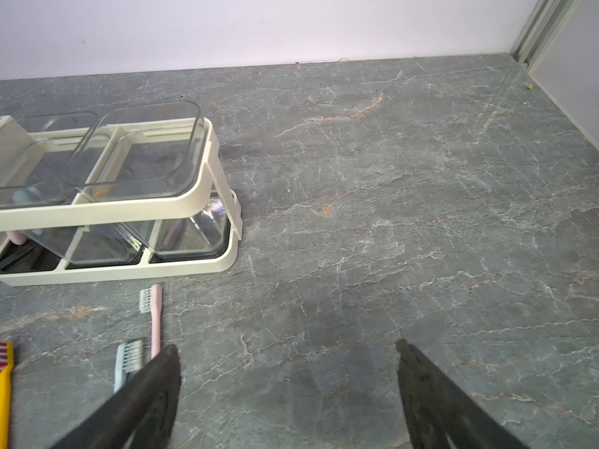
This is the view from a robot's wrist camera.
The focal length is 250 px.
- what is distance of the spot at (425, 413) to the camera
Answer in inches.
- 3.5 in.
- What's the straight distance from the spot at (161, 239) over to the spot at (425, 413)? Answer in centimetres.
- 20.1 cm.
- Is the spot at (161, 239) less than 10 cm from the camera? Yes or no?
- No.
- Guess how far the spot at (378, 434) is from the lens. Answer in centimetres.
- 16.9 cm.
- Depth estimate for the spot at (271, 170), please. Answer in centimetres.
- 30.0 cm.
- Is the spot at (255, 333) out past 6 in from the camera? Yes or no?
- Yes.
